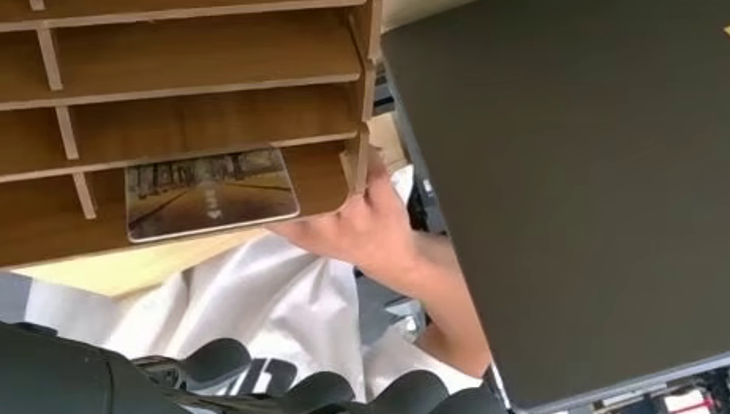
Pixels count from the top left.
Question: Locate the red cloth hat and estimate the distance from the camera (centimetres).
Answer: No red cloth hat in view, so I can't say.

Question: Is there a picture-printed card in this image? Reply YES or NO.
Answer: YES.

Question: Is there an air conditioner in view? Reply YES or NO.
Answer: NO.

